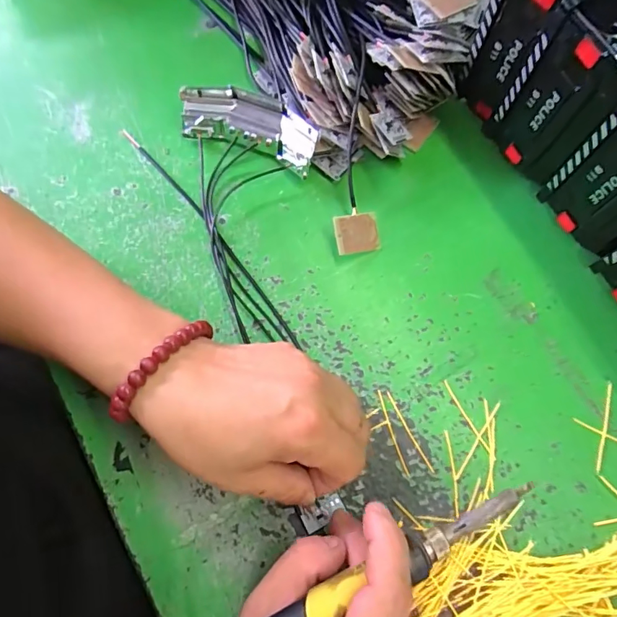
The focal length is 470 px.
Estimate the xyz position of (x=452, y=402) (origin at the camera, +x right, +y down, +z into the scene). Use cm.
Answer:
(8.9, 5.9, 28.9)

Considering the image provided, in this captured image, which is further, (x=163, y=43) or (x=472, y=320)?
(x=163, y=43)

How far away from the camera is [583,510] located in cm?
27.3

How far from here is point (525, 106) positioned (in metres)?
0.28

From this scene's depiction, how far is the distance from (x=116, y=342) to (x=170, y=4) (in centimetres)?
30.3

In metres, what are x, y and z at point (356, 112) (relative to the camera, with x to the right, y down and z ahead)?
(0.031, -0.128, 0.304)

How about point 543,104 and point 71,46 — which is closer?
point 543,104

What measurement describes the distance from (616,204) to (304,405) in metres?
0.21

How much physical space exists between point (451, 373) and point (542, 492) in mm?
86

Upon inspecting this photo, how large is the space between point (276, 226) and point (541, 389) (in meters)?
0.20

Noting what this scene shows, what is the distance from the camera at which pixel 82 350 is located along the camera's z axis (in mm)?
218

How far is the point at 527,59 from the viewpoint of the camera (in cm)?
26.1

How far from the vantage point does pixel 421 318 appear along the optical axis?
303mm

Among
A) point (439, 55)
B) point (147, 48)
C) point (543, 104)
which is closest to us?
point (543, 104)

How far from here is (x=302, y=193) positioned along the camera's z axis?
0.33m

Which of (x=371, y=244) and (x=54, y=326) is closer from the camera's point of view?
(x=54, y=326)

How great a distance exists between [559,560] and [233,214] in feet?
0.95

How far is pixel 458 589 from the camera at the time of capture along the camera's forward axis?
0.856 ft

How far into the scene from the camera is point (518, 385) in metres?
0.29

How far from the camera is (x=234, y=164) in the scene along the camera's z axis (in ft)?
1.08

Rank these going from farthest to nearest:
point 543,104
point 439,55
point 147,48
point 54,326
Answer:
point 147,48, point 439,55, point 543,104, point 54,326

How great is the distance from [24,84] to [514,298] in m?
0.39

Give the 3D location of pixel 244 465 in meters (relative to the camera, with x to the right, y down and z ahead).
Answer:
(-0.030, 0.073, 0.218)
